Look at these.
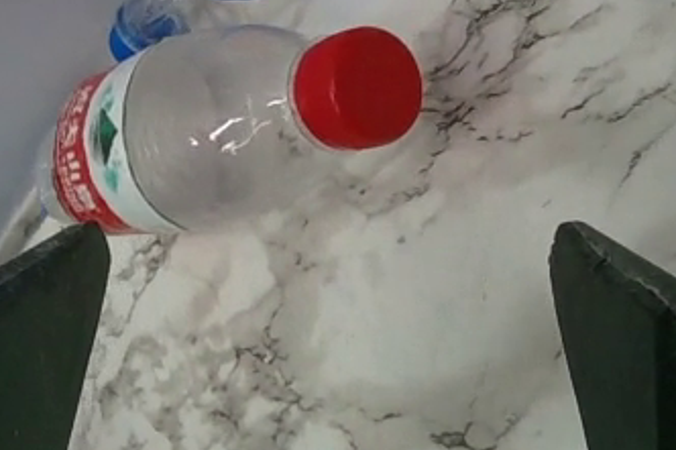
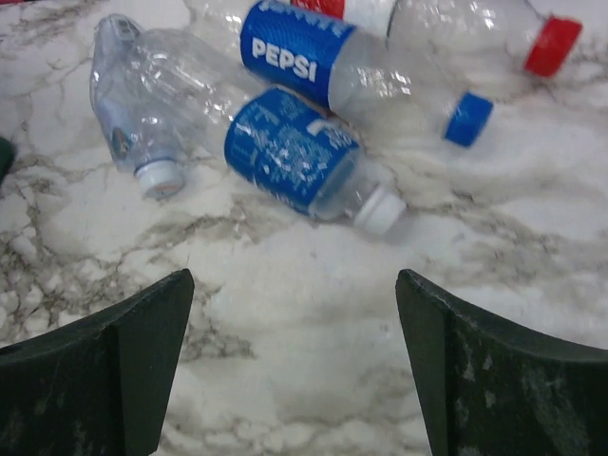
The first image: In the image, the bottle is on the left.
